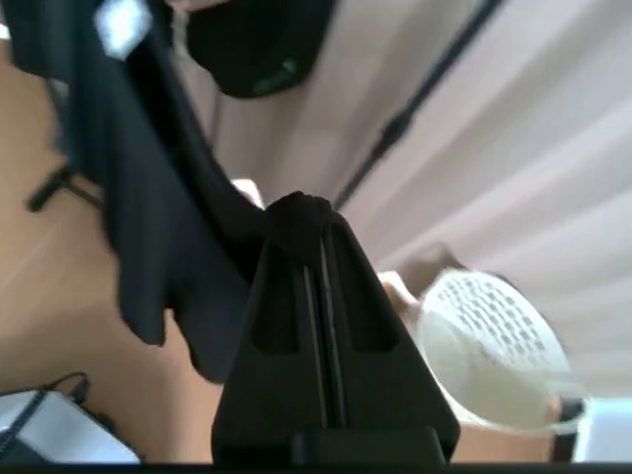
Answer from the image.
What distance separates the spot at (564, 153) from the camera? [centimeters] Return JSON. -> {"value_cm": 78.1}
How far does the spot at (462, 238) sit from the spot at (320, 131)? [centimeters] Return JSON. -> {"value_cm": 46.9}
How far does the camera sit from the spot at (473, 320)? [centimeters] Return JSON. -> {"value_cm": 139.0}
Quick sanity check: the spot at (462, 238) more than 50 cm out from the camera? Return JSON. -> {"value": true}
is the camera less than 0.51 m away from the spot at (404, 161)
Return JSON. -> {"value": false}
